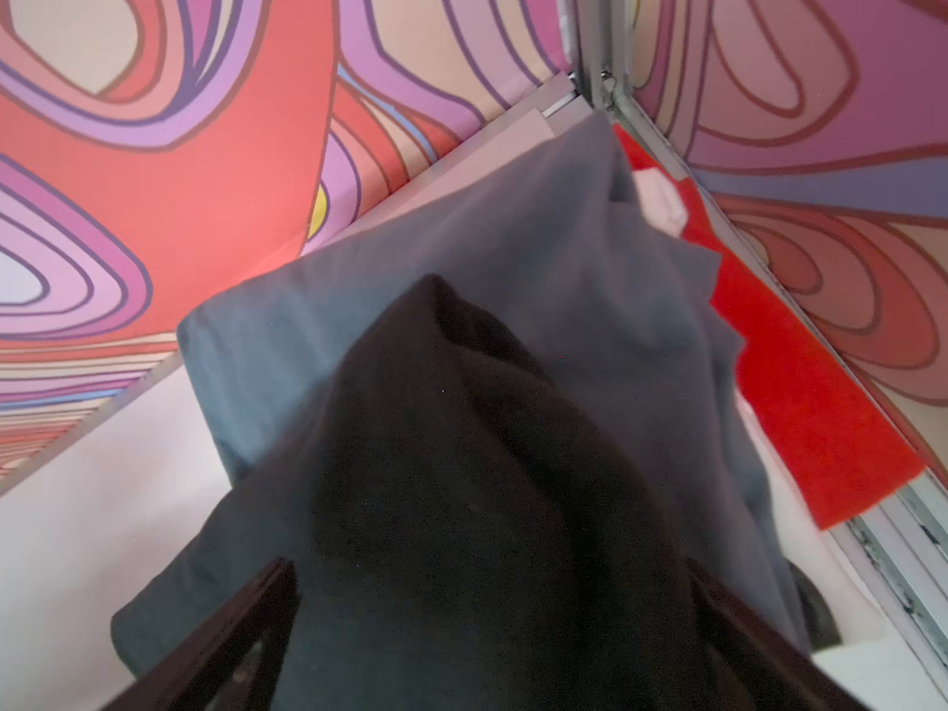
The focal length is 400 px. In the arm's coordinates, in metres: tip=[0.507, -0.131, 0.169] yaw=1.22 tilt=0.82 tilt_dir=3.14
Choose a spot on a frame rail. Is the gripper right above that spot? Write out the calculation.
Frame rail: at (945, 554)
Where the gripper would land: (564, 522)
Error right in the picture ≈ 0.195 m
Error up in the picture ≈ -0.015 m
Picture right, in the arm's axes = (cos(yaw), sin(yaw)) = (cos(1.22), sin(1.22)) = (0.344, 0.939)
Picture up, in the arm's axes = (-sin(yaw), cos(yaw)) = (-0.939, 0.344)
Move = error right * picture right + error up * picture up = 0.195 * (0.344, 0.939) + (-0.015) * (-0.939, 0.344) = (0.081, 0.178) m
New position = tip + move = (0.507, -0.131) + (0.081, 0.178) = (0.588, 0.047) m
Distance to move = sqrt(0.081^2 + 0.178^2) = 0.196 m
Lined up (within 0.02 m)? 0.196 >= 0.02, so no
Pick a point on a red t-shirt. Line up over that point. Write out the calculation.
Red t-shirt: at (802, 381)
Where the gripper would land: (564, 522)
Error right in the picture ≈ 0.112 m
Error up in the picture ≈ 0.059 m
Picture right, in the arm's axes = (cos(yaw), sin(yaw)) = (cos(1.22), sin(1.22)) = (0.344, 0.939)
Picture up, in the arm's axes = (-sin(yaw), cos(yaw)) = (-0.939, 0.344)
Move = error right * picture right + error up * picture up = 0.112 * (0.344, 0.939) + 0.059 * (-0.939, 0.344) = (-0.017, 0.125) m
New position = tip + move = (0.507, -0.131) + (-0.017, 0.125) = (0.490, -0.006) m
Distance to move = sqrt((-0.017)^2 + 0.125^2) = 0.126 m
Lined up already (within 0.02 m)? 0.126 >= 0.02, so no
